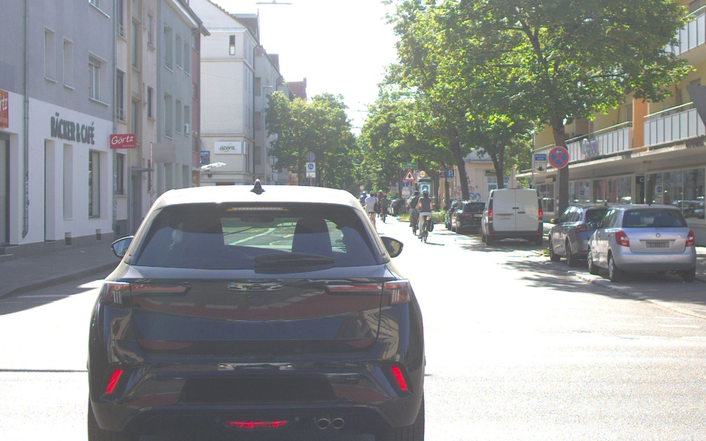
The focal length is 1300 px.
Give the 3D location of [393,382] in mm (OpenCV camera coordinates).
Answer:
(202, 798, 6453)

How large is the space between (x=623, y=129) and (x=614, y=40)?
87.7ft

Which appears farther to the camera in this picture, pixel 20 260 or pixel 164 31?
pixel 164 31

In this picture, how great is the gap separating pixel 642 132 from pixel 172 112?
1877 centimetres

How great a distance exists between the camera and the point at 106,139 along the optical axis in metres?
39.3

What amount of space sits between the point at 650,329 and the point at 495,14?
66.1 feet

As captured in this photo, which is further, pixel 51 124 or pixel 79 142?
pixel 79 142

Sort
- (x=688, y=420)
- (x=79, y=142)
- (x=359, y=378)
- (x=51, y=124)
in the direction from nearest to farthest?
(x=359, y=378) < (x=688, y=420) < (x=51, y=124) < (x=79, y=142)

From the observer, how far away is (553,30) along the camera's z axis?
38480 mm

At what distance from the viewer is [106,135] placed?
3930 centimetres

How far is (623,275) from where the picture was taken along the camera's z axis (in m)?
25.1

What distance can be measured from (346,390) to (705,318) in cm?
1234

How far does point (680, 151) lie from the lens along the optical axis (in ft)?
132

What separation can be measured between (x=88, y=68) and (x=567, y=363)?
2747cm

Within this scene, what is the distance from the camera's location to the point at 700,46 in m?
41.0

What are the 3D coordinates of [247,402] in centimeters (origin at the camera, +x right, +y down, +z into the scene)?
(-52, 88, 634)

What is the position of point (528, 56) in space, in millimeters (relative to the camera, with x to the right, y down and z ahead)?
(5334, -4968, 39526)

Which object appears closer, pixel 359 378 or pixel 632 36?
pixel 359 378

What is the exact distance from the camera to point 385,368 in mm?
6465

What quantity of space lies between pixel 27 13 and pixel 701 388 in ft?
76.8

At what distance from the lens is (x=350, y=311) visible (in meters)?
6.60

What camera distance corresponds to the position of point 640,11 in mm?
32995

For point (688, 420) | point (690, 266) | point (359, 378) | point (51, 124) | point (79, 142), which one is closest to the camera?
point (359, 378)
